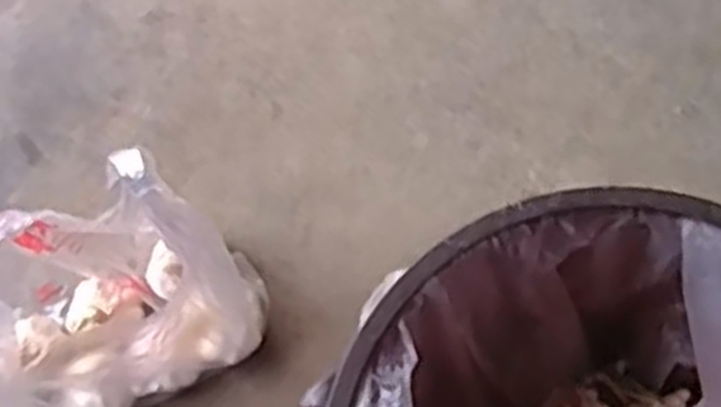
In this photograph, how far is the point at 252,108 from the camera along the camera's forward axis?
87.4 centimetres

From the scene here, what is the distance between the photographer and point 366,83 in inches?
34.55

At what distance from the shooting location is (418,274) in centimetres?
48.3

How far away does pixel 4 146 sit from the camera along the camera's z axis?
0.87m

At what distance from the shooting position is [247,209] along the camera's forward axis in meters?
0.84

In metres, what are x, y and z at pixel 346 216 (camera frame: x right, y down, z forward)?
(-0.011, 0.010, 0.839)

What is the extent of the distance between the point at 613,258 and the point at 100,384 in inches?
15.66

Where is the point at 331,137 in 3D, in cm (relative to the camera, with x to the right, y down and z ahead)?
(-2.5, -5.6, 86.2)

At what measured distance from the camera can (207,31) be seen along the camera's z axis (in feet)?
2.95

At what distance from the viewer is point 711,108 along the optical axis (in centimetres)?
84.7

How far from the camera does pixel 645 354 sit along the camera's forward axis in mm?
614

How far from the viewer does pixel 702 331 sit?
0.53 metres

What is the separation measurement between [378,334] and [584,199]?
0.12 metres

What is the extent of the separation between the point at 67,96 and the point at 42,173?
0.08m

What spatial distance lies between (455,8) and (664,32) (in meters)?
0.18

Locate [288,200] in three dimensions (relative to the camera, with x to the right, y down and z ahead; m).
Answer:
(-0.060, -0.002, 0.842)
